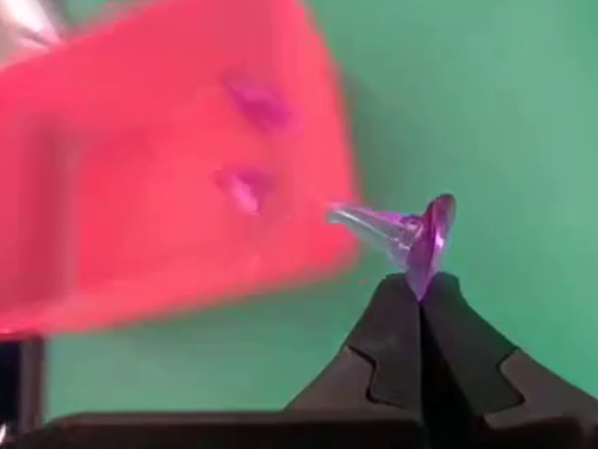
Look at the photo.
Judging by eye, the surface at <19, 271> is twenty-eight centimetres from the camera.
In camera coordinates, the pink tray located at <119, 204> has a depth of thirty centimetres.
In the real scene, the pink tray located at <119, 204> and the surface at <19, 271> are separated by six centimetres, point to point.
From the surface at <55, 223> to the surface at <303, 155> it is eighteen centimetres.
Looking at the surface at <303, 155> and the surface at <29, 73>, the one further back is the surface at <29, 73>.
Judging by eye, the surface at <67, 272> is thirty-one centimetres from the camera.
As the crow flies, the surface at <111, 339> to the surface at <236, 50> is sixteen centimetres.
From the viewpoint of this photo, the surface at <55, 223> is thirty-one centimetres away.
